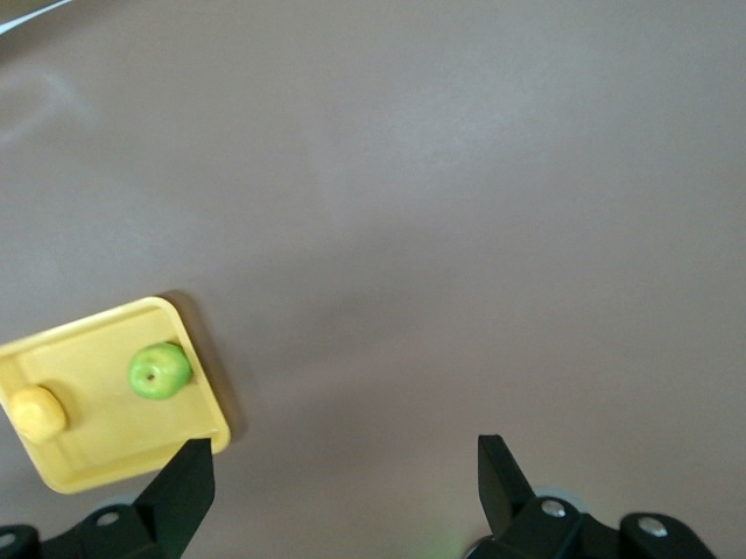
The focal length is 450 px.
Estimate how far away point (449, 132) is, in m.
0.601
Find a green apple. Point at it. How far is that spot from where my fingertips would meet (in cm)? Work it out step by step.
Where the fingertips would meet: pixel (346, 445), depth ≈ 16.4 cm
Green apple: pixel (159, 367), depth ≈ 63.0 cm
Ahead = object depth - fingertip depth = 63.0 - 16.4 = 46.6 cm
Right of the fingertips ≈ -29.3 cm
Down from the fingertips ≈ 6.1 cm
Straight-line distance = sqrt(ahead^2 + right^2 + down^2) = sqrt(46.6^2 + (-29.3)^2 + 6.1^2) = 55.4 cm
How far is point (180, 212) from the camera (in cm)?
64.8
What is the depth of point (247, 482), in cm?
74.2
